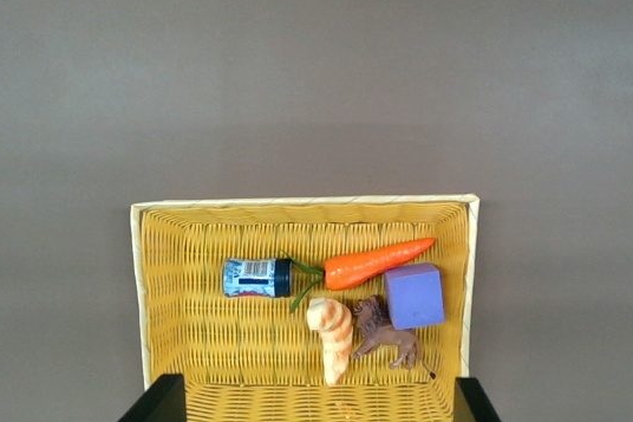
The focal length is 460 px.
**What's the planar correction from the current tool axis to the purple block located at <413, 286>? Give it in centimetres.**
Right 8.3 centimetres; down 6.0 centimetres.

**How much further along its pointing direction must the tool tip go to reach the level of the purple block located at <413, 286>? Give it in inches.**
14.3 inches.

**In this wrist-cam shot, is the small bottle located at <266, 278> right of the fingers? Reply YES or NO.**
NO.

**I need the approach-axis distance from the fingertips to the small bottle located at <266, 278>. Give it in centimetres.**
36.8 centimetres.

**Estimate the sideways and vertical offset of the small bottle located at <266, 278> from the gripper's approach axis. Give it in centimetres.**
Left 8.9 centimetres; down 5.0 centimetres.

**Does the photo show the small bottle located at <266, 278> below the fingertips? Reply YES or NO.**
NO.

